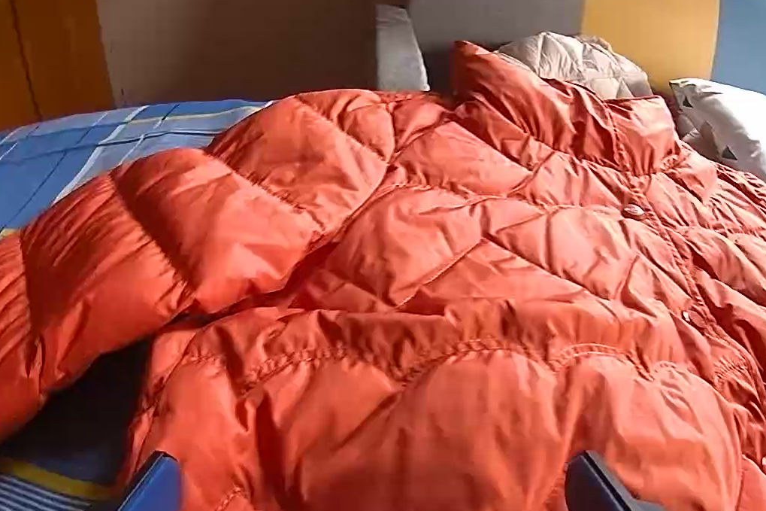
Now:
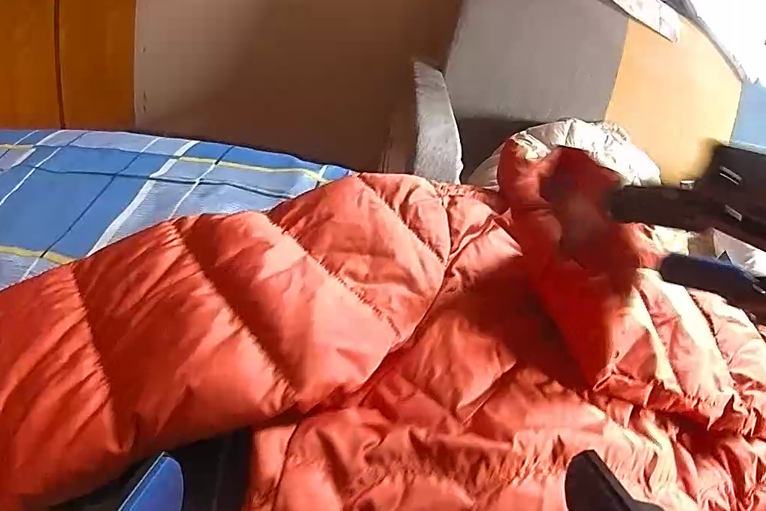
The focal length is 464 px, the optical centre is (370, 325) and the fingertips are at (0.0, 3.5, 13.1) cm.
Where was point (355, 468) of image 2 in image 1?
[253, 358]
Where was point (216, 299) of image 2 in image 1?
[129, 223]
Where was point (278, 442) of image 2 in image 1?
[176, 344]
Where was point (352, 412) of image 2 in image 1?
[268, 311]
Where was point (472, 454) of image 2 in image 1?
[391, 330]
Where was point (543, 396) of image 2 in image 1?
[498, 271]
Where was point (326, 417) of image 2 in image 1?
[234, 316]
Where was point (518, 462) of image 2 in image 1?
[454, 336]
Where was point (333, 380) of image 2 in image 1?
[238, 275]
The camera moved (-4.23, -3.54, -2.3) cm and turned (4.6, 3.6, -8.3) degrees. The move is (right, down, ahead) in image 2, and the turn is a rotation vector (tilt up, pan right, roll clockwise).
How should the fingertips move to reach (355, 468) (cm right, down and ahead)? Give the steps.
Match in image 1: (253, 358)
Lens distortion: small
Without the rotation = (253, 358) rotated by (-4.6, -3.6, 8.3) degrees = (214, 377)
Disparity in x = 214 − 355 = -141 px
Pixels from centre = 214 − 370 = -156 px
Depth = (focal length × move right − pixels from centre × move ahead) / disparity = (464 × (-4.23) − (-156) × (-2.3)) / (-141) = (-1962.72 − 358.8) / (-141) = -2321.52 / (-141) = 16.5 cm
Right of the camera = (x − centre x) × depth / focal length = (355 − 370) × 16.5 / 464 = -0.5 cm
Down from the camera = (y − centre y) × depth / focal length = (468 − 325) × 16.5 / 464 = 5.1 cm
Offset = (right, down, depth) − fingertips = (-0.5, 5.1, 16.5) − (0.0, 3.5, 13.1) = (-0.5, 1.6, 3.4) cm
Between the fingers? no
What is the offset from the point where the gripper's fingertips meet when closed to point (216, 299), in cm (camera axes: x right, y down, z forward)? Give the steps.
Match in image 1: (129, 223)
Lens distortion: too large to triangulate
Estimated depth ≈ 20.8 cm
Right of the camera ≈ -7.2 cm
Down from the camera ≈ -1.2 cm
Offset = (right, down, depth) − fingertips = (-7.2, -1.2, 20.8) − (0.0, 3.5, 13.1) = (-7.2, -4.7, 7.7) cm
Between the fingers? no
